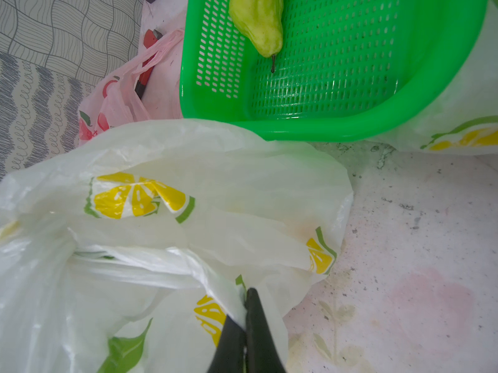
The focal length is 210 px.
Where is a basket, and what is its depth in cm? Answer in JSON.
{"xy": [370, 58], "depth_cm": 22.0}
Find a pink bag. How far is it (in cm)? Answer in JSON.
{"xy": [112, 104], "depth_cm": 39.4}
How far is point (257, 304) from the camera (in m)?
0.08
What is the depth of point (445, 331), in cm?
17.9
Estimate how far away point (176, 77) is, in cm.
44.5
